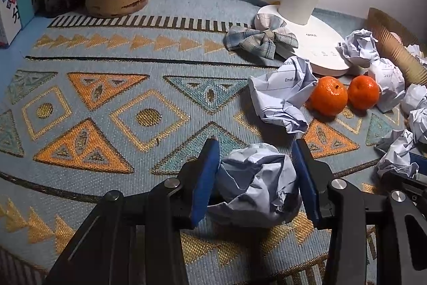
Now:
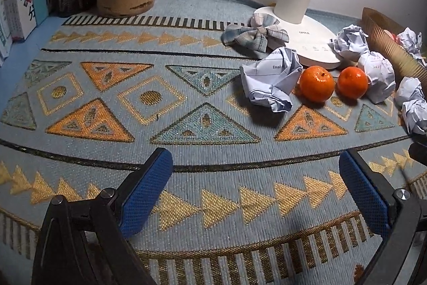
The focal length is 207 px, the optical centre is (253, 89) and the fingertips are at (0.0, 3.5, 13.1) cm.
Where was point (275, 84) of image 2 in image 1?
[287, 99]
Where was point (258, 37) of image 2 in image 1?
[266, 43]
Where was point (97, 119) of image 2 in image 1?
[89, 145]
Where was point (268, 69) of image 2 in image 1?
[280, 82]
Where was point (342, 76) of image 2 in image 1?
[354, 86]
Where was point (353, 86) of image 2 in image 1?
[364, 97]
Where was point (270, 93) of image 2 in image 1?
[282, 109]
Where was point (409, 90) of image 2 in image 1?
[417, 98]
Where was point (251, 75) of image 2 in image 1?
[262, 90]
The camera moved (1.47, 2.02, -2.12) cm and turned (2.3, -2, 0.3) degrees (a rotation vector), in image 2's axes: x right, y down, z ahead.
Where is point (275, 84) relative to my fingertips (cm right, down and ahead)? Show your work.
In image 1: (287, 99)
Lens distortion: small
With the camera's turn undone = (287, 99) rotated by (-2.3, 2, -0.3) degrees = (295, 107)
Disparity in y = 107 − 84 = 23 px
Pixels from centre = 107 − 89 = 18 px
Depth = (focal length × move down − pixels from centre × move ahead) ÷ disparity = (207 × 2.02 − 18 × (-2.12)) ÷ 23 = (418.14 − (-38.16)) ÷ 23 = 456.3 ÷ 23 = 19.8 cm
Right of the camera = (x − centre x) × depth ÷ focal length = (275 − 253) × 19.8 ÷ 207 = 2.1 cm
Down from the camera = (y − centre y) × depth ÷ focal length = (84 − 89) × 19.8 ÷ 207 = -0.5 cm
Offset = (right, down, depth) − fingertips = (2.1, -0.5, 19.8) − (0.0, 3.5, 13.1) = (2.1, -4.0, 6.7) cm
Between the fingers? no
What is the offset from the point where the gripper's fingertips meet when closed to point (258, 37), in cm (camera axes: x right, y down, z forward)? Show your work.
In image 1: (266, 43)
Lens distortion: small
With the camera's turn undone = (266, 43) rotated by (-2.3, 2, -0.3) degrees = (273, 51)
Disparity in x = 273 − 258 = 15 px
Pixels from centre = 273 − 253 = 20 px
Depth = (focal length × move right − pixels from centre × move ahead) ÷ disparity = (207 × 1.47 − 20 × (-2.12)) ÷ 15 = (304.29 − (-42.4)) ÷ 15 = 346.69 ÷ 15 = 23.1 cm
Right of the camera = (x − centre x) × depth ÷ focal length = (258 − 253) × 23.1 ÷ 207 = 0.6 cm
Down from the camera = (y − centre y) × depth ÷ focal length = (37 − 89) × 23.1 ÷ 207 = -5.8 cm
Offset = (right, down, depth) − fingertips = (0.6, -5.8, 23.1) − (0.0, 3.5, 13.1) = (0.6, -9.3, 10.0) cm
Between the fingers? no
